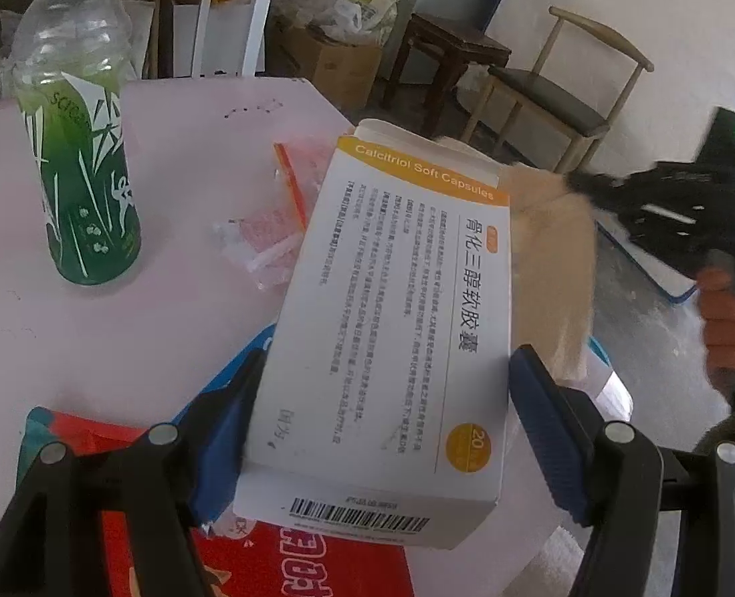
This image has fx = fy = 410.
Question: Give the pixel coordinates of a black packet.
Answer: I'd need a view that shows the black packet, and this one doesn't.

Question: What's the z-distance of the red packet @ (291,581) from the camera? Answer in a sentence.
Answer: Relative to the camera, the red packet @ (291,581) sits at a depth of 16.8 centimetres.

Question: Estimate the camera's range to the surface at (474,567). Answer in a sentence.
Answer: The surface at (474,567) appears at a camera distance of 19.5 centimetres.

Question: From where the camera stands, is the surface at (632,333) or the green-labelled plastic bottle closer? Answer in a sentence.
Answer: Out of the surface at (632,333) and the green-labelled plastic bottle, closest to the camera is the green-labelled plastic bottle.

